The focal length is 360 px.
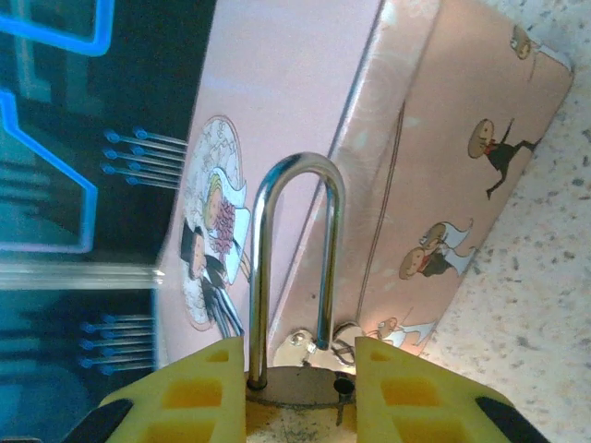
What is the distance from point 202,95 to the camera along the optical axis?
22.7cm

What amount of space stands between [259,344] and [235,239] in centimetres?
7.8

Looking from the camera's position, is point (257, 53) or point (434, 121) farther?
point (257, 53)

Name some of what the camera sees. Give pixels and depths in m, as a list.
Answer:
- pink tin (434,185): 0.117 m
- padlock (295,388): 0.084 m

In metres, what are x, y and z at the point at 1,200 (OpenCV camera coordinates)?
(-0.506, -0.042, 0.613)

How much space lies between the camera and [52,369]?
0.702m

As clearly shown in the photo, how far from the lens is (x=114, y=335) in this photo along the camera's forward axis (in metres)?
0.791

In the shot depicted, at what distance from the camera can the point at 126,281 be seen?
851 mm

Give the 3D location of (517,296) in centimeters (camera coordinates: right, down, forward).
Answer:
(8.2, 2.7, 13.3)

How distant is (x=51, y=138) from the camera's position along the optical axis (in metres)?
0.538

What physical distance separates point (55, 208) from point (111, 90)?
0.287 metres

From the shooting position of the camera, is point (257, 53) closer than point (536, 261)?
No

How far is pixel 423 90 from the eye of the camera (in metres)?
0.097

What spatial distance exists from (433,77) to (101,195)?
68.2 cm

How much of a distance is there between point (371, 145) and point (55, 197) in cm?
70.2

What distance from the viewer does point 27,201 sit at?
62.8 centimetres

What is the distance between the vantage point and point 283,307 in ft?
0.376
